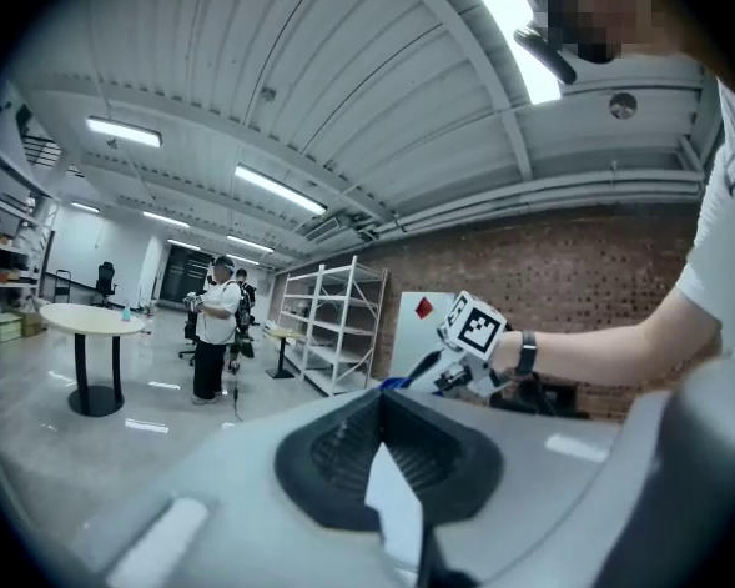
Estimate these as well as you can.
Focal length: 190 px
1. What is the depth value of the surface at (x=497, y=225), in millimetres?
1715
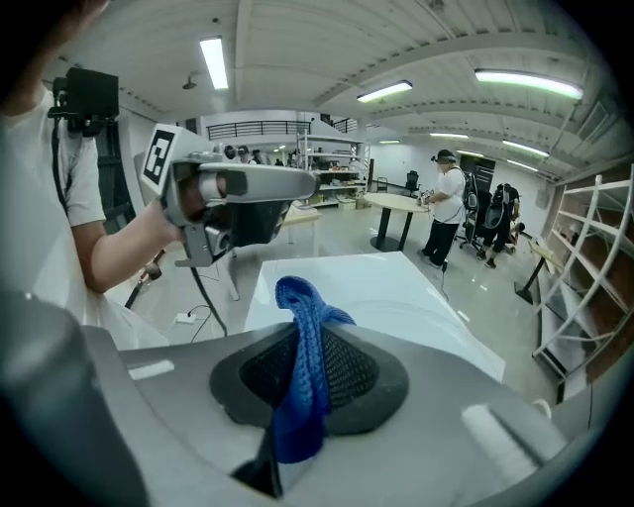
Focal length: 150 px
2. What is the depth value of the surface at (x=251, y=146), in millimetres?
6865
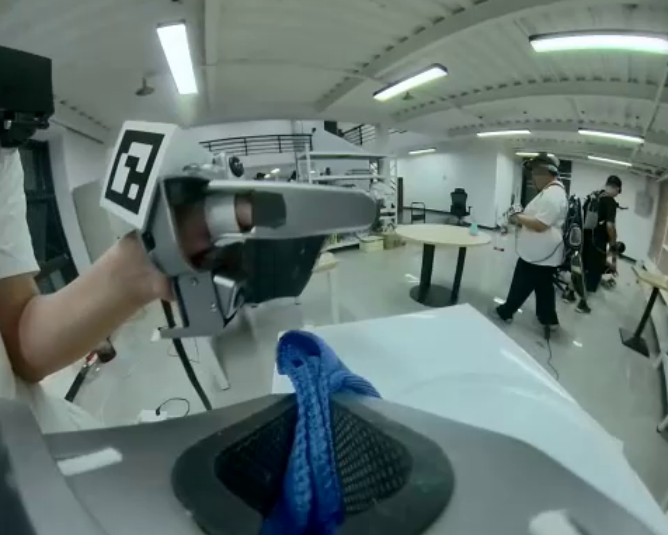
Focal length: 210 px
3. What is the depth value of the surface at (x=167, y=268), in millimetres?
115
